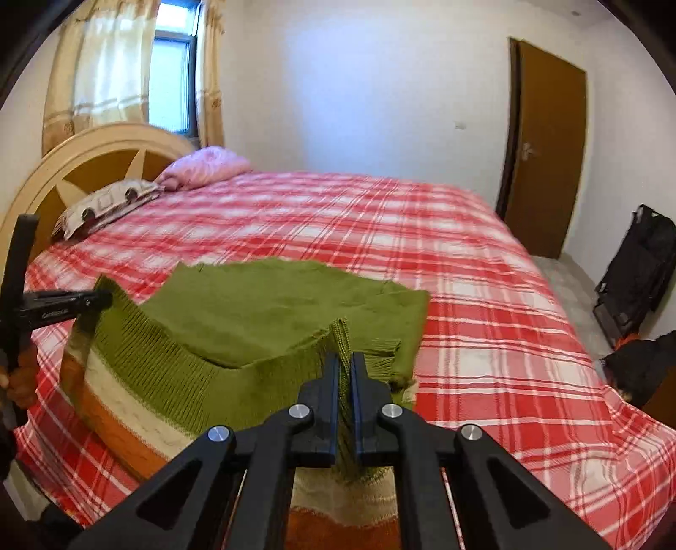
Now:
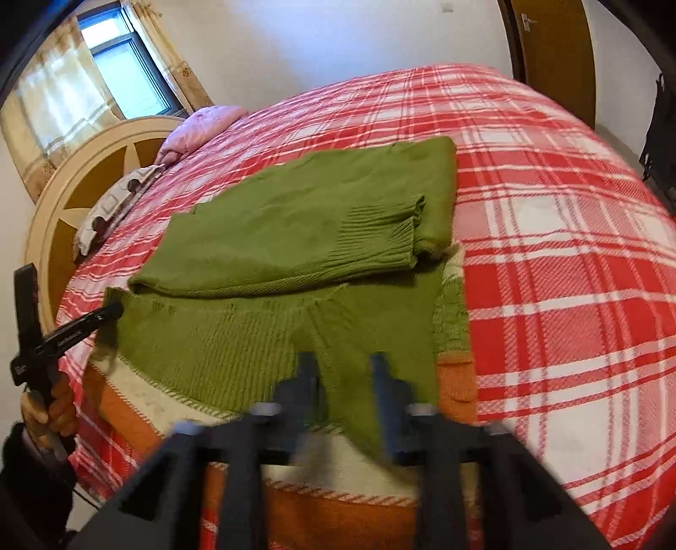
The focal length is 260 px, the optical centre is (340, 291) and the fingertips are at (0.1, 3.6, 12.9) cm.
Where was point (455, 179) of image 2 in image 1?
[424, 326]
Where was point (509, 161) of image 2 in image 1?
[466, 315]
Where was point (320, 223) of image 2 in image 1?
[321, 337]
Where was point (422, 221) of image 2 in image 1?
[396, 360]
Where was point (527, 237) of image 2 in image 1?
[462, 378]
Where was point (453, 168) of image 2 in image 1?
[424, 317]
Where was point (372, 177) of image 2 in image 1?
[364, 309]
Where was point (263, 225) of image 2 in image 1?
[270, 322]
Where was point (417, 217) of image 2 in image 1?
[394, 357]
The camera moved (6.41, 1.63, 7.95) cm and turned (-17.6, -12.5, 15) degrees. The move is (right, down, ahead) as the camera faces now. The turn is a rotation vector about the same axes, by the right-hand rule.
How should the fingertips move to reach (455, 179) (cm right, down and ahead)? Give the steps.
Same point in image 1: (424, 326)
Lens distortion: too large to triangulate
Depth ≈ 19.7 cm
Right of the camera ≈ 10.1 cm
Down from the camera ≈ -9.8 cm
Offset = (right, down, depth) - fingertips = (10.1, -9.8, 19.7) - (0.1, 3.6, 12.9) = (10.0, -13.4, 6.8) cm
Between the fingers? no
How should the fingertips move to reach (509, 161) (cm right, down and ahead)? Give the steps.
Same point in image 1: (466, 315)
Lens distortion: too large to triangulate
Depth ≈ 20.5 cm
Right of the camera ≈ 17.8 cm
Down from the camera ≈ -13.6 cm
Offset = (right, down, depth) - fingertips = (17.8, -13.6, 20.5) - (0.1, 3.6, 12.9) = (17.7, -17.2, 7.6) cm
Between the fingers? no
